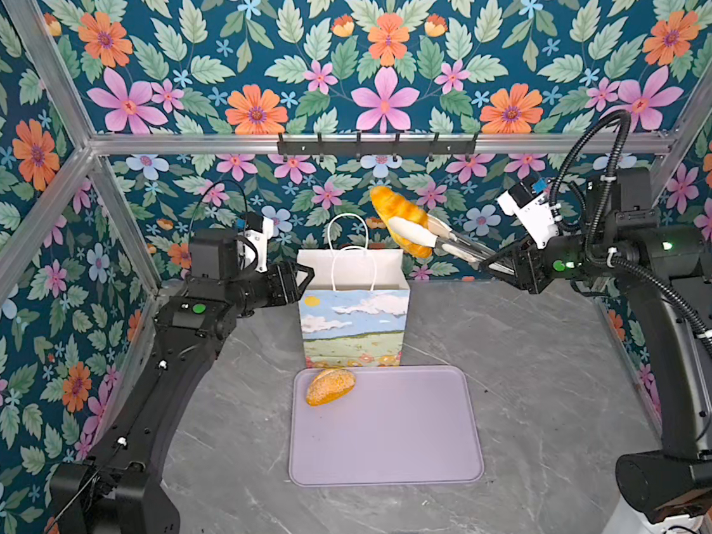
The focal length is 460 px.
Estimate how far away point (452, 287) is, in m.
1.223
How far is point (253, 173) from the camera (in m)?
1.022
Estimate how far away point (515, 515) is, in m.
0.862
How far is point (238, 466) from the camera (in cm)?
93.3
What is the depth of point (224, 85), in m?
0.864
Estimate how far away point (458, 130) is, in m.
0.943
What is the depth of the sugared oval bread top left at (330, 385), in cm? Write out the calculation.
Real size: about 11.2 cm
Opposite edges: (306, 397), (353, 373)
Size in pixels = sqrt((353 - 306)^2 + (397 - 373)^2) = 53 px
Distance from the camera = focal length * real size / size in pixels = 460 * 11.2 / 53 = 97.2 cm
